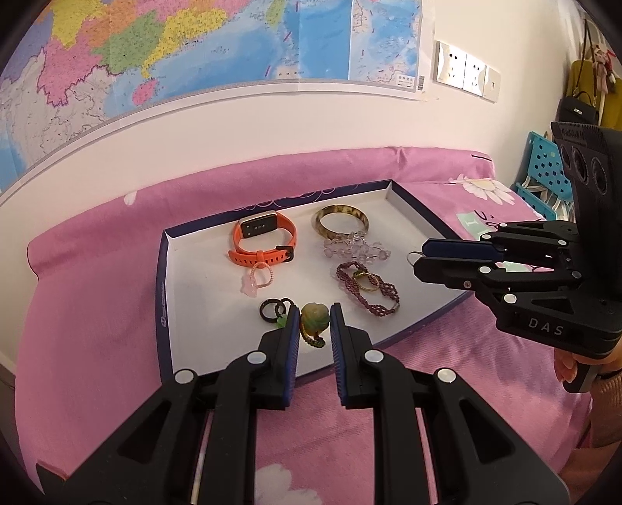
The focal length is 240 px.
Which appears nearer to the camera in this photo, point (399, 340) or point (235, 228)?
point (399, 340)

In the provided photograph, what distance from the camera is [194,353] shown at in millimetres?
161

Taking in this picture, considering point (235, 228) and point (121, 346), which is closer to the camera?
point (121, 346)

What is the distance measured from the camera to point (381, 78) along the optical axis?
0.949 feet

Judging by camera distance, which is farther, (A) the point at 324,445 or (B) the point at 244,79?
(B) the point at 244,79

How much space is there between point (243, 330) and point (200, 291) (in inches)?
2.37

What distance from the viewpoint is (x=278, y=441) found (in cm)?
12.0

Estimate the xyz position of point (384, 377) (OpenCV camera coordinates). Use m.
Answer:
(0.023, 0.041, 0.067)

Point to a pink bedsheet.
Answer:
(97, 311)

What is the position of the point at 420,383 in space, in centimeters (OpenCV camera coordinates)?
(3.8, 4.7, 6.8)

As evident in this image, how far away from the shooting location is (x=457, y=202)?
33.1 centimetres

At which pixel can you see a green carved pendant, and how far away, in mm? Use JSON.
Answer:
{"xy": [314, 317], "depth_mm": 118}

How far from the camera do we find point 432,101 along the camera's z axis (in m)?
0.34

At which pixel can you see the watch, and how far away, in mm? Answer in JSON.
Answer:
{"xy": [264, 243], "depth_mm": 252}

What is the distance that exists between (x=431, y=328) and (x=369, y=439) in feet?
0.36

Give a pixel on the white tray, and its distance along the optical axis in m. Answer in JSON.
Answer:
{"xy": [202, 295], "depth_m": 0.201}

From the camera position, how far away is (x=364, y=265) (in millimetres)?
235

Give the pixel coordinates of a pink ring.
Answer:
(259, 280)

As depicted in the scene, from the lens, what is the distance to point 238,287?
0.689ft

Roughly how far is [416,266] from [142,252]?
0.958 ft

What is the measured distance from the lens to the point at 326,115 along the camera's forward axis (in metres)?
0.31

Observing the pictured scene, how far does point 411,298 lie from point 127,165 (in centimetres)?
38.5
